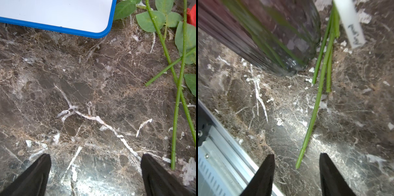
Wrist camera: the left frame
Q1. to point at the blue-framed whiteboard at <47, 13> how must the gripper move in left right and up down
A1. 7.2 centimeters to the left; 11.9 centimeters up

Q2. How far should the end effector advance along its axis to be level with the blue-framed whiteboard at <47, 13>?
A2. 13.7 centimeters

